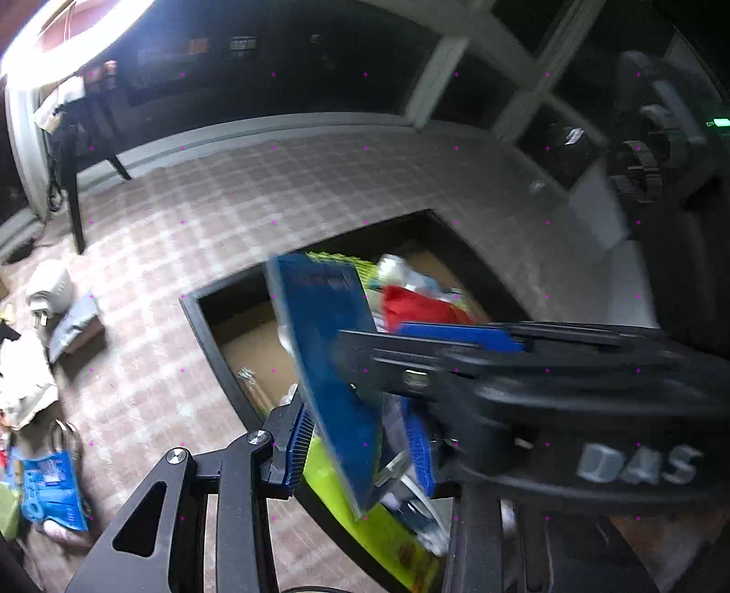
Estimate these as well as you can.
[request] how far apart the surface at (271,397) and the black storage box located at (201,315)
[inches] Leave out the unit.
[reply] 3.4
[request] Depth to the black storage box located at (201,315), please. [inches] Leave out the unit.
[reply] 7.4
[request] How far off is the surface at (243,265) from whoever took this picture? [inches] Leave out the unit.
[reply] 10.9
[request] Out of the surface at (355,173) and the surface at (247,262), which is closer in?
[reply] surface at (247,262)
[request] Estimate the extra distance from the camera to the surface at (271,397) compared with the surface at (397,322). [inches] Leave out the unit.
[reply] 1.3
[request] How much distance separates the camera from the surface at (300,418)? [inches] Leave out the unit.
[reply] 3.6
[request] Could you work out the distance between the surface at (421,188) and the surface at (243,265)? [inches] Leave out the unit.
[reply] 14.2
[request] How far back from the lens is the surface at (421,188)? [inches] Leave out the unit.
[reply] 18.9
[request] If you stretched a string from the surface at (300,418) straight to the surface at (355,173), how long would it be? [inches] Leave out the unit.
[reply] 17.2
